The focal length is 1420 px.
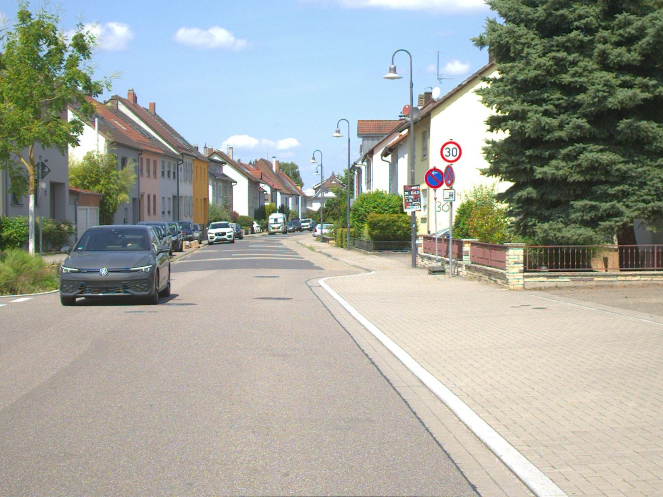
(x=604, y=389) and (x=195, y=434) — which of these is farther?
(x=604, y=389)

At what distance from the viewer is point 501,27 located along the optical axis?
32435mm

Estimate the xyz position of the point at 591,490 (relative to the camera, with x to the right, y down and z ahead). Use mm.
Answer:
(1477, 1372, 8084)

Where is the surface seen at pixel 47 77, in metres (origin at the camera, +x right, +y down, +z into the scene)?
(-6.80, -4.07, 33.98)

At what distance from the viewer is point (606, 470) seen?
28.4 feet

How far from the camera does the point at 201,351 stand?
16851 millimetres

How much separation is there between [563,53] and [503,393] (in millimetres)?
19481

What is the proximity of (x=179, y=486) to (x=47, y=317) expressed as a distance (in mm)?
15164

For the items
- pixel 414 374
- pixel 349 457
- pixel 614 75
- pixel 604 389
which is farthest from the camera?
pixel 614 75

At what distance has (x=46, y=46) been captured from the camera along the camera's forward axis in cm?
3447

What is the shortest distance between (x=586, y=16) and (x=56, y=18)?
12.8 m

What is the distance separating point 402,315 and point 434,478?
14800mm

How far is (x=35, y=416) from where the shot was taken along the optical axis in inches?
437

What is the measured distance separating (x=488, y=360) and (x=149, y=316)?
29.2ft

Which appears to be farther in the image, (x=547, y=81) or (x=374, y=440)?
(x=547, y=81)

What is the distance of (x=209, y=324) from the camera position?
21212 millimetres

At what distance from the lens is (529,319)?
21.2m

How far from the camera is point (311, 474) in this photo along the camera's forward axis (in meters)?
8.71

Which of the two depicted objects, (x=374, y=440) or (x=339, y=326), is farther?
(x=339, y=326)

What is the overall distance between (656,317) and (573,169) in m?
9.81

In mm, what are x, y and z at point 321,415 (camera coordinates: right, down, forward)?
(-77, 1332, 11430)

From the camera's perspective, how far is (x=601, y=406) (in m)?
11.5

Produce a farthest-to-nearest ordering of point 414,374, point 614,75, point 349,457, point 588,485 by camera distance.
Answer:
point 614,75 → point 414,374 → point 349,457 → point 588,485
